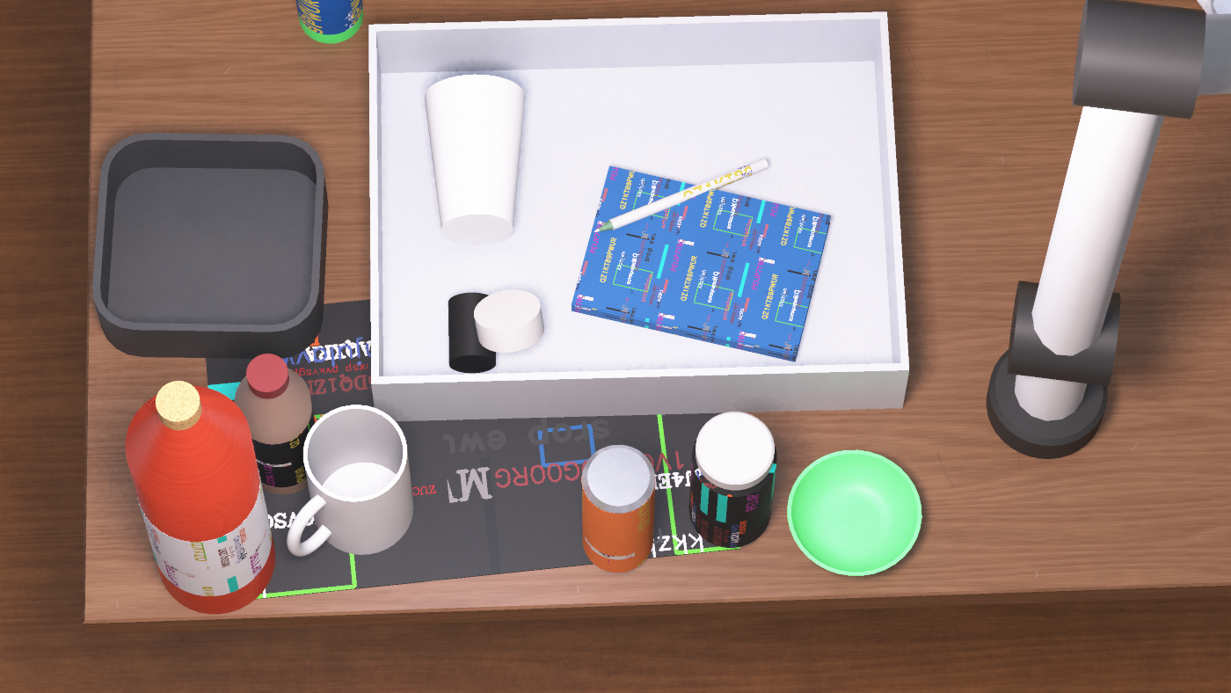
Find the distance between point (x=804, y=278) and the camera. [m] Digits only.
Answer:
3.17
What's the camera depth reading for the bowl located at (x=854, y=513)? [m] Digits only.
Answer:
3.11
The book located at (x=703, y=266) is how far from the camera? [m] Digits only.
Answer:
3.17
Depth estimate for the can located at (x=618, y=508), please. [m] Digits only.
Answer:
2.97
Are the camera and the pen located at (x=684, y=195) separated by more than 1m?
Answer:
Yes.
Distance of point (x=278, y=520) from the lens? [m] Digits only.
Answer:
3.11
